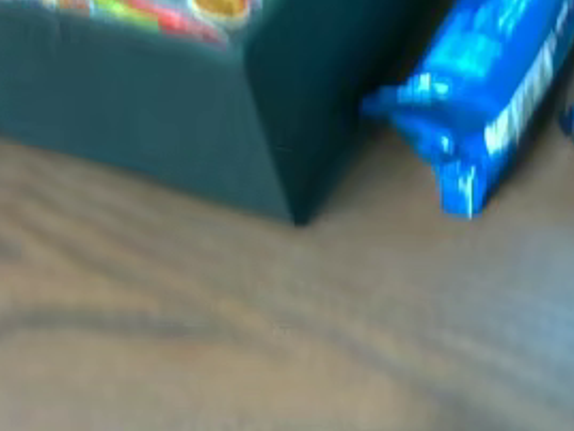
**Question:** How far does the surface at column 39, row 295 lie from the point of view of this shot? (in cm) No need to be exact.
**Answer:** 25 cm

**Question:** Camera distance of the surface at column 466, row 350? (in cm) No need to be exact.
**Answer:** 21 cm

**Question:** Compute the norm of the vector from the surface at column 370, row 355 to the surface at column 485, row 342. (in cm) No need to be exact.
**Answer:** 4 cm

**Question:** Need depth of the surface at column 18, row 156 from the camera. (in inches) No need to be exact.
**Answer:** 12 in

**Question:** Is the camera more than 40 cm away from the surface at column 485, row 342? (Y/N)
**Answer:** N

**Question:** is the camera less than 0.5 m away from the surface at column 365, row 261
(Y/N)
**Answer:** Y

